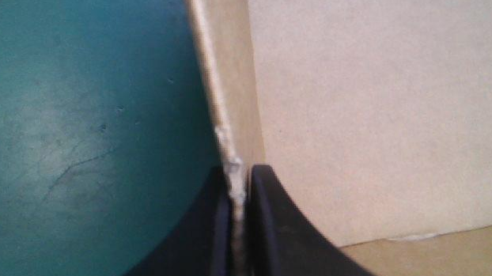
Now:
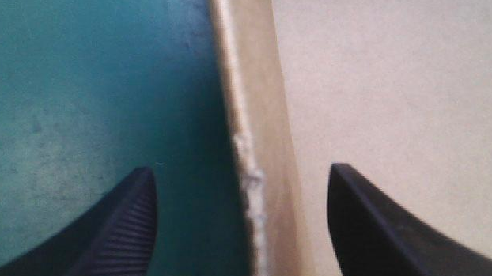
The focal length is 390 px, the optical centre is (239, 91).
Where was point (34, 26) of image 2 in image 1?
out of view
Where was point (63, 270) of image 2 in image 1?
on the gripper
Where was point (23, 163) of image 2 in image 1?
[48, 78]
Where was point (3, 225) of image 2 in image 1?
[29, 135]
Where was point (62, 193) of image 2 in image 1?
[84, 107]
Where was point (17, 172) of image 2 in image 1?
[42, 86]
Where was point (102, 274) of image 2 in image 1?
on the gripper
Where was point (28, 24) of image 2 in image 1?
out of view
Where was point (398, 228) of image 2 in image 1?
on the gripper
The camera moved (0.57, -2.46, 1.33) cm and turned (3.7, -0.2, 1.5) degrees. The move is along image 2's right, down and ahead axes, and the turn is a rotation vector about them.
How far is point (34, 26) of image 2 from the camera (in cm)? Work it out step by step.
Match in image 1: out of view, so can't triangulate
Depth by eye ~ 17.7 cm
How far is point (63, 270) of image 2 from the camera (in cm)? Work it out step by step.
Match in image 1: it moves with the camera, so can't triangulate
Depth by eye ~ 6.7 cm
